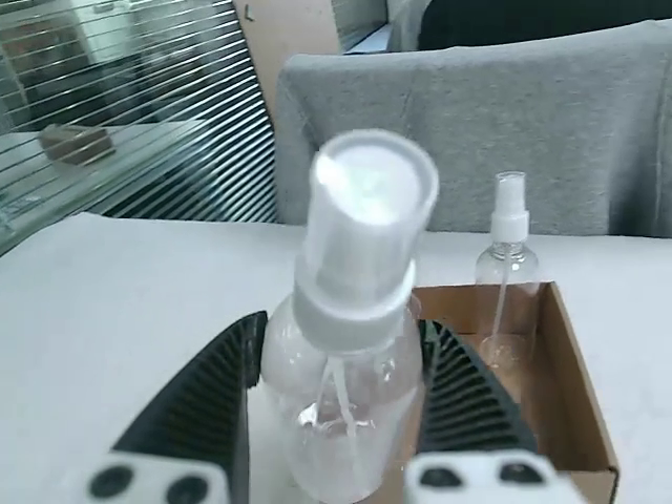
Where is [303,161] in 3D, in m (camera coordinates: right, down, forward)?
(-0.050, -0.109, 0.564)

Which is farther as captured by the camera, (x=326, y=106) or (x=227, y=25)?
(x=227, y=25)

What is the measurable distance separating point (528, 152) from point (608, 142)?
65mm

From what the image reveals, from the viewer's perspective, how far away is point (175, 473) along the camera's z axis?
7.3 cm

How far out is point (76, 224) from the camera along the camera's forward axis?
0.769 m

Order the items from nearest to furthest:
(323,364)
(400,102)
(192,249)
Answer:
(323,364) < (400,102) < (192,249)

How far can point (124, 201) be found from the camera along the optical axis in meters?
0.950

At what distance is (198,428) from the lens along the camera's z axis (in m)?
0.087

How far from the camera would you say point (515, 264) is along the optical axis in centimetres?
30.8

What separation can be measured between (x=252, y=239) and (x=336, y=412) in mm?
508

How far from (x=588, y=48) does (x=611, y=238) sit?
18.1cm

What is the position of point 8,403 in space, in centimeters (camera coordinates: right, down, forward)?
(-31.1, 14.0, 43.5)

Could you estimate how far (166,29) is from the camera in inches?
39.73

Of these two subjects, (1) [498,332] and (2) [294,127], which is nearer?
(1) [498,332]

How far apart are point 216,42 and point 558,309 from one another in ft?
3.541

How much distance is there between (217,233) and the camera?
648mm

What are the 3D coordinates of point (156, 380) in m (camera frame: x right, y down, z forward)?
(-0.169, 0.114, 0.424)

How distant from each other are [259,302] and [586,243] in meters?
0.332

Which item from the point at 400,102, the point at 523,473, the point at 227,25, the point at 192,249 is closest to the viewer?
the point at 523,473

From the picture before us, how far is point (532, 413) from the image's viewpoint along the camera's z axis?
0.318m

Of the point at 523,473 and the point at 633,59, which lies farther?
the point at 633,59

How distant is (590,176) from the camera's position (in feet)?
1.424

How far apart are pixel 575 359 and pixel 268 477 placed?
21.4 centimetres
